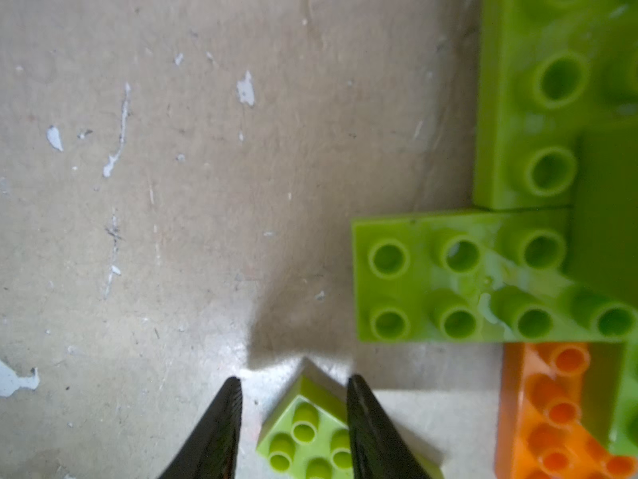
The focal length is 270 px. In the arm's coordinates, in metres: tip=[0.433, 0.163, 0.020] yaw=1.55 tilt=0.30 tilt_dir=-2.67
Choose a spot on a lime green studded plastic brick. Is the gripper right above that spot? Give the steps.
Lime green studded plastic brick: at (457, 276)
Spot straight below the gripper: (293, 392)
Gap right in the picture ≈ 0.042 m
Gap up in the picture ≈ 0.047 m
Picture right, in the arm's axes = (cos(yaw), sin(yaw)) = (cos(1.55), sin(1.55)) = (0.021, 1.000)
Picture up, in the arm's axes = (-sin(yaw), cos(yaw)) = (-1.000, 0.021)
Move = gap right × picture right + gap up × picture up = 0.042 × (0.021, 1.000) + 0.047 × (-1.000, 0.021) = (-0.046, 0.043) m
Target = tip + move = (0.433, 0.163) + (-0.046, 0.043) = (0.387, 0.206) m
Length of the move = √((-0.046)² + 0.043²) = 0.063 m
Lined up (within 0.02 m)? 0.063 ≥ 0.02, so no
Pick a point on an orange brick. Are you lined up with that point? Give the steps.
Orange brick: at (547, 448)
Spot straight below the gripper: (293, 392)
Gap right in the picture ≈ 0.079 m
Gap up in the picture ≈ -0.006 m
Picture right, in the arm's axes = (cos(yaw), sin(yaw)) = (cos(1.55), sin(1.55)) = (0.021, 1.000)
Picture up, in the arm's axes = (-sin(yaw), cos(yaw)) = (-1.000, 0.021)
Move = gap right × picture right + gap up × picture up = 0.079 × (0.021, 1.000) + (-0.006) × (-1.000, 0.021) = (0.008, 0.079) m
Target = tip + move = (0.433, 0.163) + (0.008, 0.079) = (0.441, 0.242) m
Length of the move = √(0.008² + 0.079²) = 0.079 m
Lined up (within 0.02 m)? 0.079 ≥ 0.02, so no
